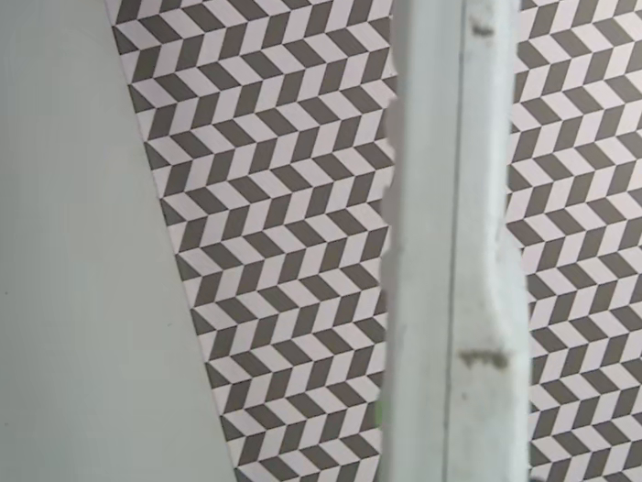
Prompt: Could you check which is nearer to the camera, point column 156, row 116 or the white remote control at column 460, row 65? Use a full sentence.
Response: Between point column 156, row 116 and the white remote control at column 460, row 65, the one more in the foreground is the white remote control at column 460, row 65.

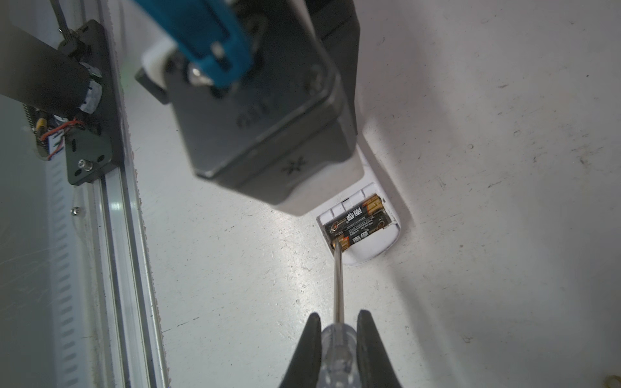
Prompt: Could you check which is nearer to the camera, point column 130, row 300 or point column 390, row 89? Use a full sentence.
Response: Between point column 130, row 300 and point column 390, row 89, the one more in the foreground is point column 390, row 89.

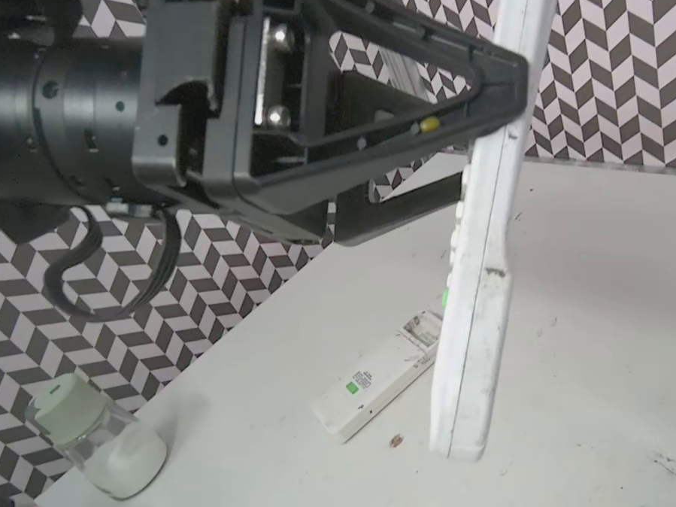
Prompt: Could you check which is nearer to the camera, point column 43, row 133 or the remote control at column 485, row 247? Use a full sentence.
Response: Between point column 43, row 133 and the remote control at column 485, row 247, the one more in the foreground is the remote control at column 485, row 247.

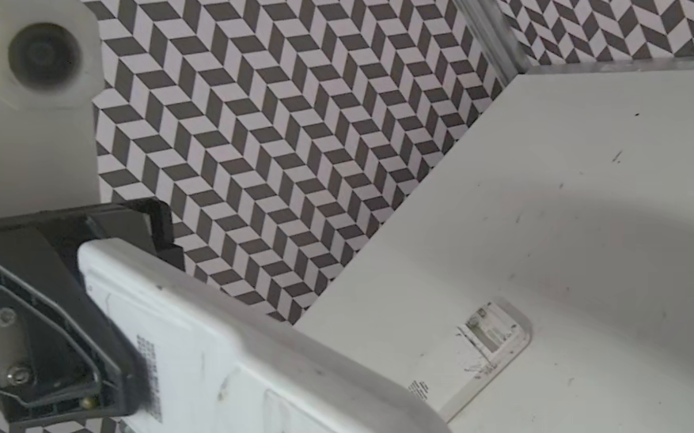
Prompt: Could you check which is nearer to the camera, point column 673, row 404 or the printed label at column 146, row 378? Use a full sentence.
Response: Between point column 673, row 404 and the printed label at column 146, row 378, the one more in the foreground is the printed label at column 146, row 378.

